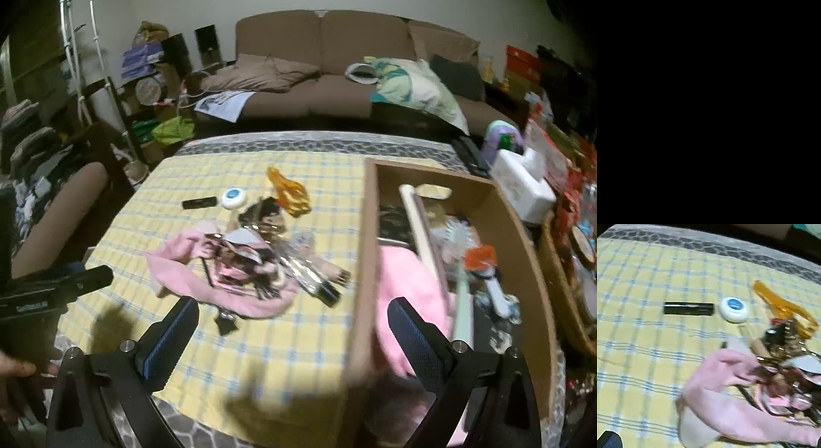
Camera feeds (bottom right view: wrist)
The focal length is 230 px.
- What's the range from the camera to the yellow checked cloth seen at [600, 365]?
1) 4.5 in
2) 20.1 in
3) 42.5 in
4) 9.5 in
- 4)
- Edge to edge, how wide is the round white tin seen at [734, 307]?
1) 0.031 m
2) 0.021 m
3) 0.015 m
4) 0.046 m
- 4)
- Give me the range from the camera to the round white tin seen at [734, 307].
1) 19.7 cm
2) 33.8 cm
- 2)
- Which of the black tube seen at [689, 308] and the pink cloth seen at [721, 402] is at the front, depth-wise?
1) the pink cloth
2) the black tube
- 1)
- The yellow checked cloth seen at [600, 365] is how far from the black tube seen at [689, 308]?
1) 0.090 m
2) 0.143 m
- 2)
